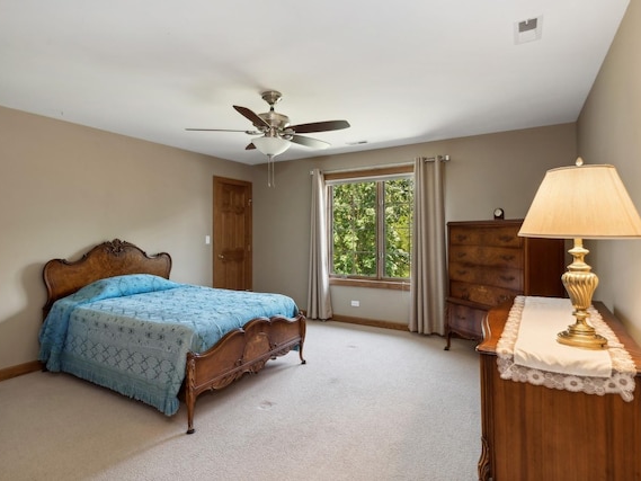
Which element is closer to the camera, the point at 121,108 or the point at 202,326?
the point at 202,326

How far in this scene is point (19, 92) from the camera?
3006 mm

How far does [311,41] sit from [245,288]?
4458 mm

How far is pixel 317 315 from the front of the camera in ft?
18.1

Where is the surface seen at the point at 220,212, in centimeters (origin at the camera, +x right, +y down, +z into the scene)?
(-154, -43, 561)

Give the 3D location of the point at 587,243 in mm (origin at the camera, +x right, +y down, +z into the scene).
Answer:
(2476, 32, 3534)

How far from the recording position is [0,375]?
3.27m

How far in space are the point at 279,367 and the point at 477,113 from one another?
317 centimetres

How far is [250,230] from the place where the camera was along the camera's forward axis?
20.3 ft

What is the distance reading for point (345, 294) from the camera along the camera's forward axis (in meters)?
5.50

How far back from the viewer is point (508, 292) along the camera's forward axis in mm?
3574

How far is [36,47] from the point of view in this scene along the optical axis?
2.29 m

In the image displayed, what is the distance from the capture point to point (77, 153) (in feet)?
12.6

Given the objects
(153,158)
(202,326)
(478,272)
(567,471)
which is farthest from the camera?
(153,158)

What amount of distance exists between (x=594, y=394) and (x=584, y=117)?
10.6ft

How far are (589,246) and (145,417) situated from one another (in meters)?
4.01

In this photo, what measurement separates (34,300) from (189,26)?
3.10m

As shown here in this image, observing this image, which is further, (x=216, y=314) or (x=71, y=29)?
(x=216, y=314)

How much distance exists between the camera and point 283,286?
19.6 feet

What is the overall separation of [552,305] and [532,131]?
2702mm

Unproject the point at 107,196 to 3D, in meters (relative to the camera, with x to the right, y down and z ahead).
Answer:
(-2.43, -0.50, 4.14)

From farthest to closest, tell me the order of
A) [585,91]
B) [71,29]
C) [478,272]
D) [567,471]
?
[478,272] → [585,91] → [71,29] → [567,471]
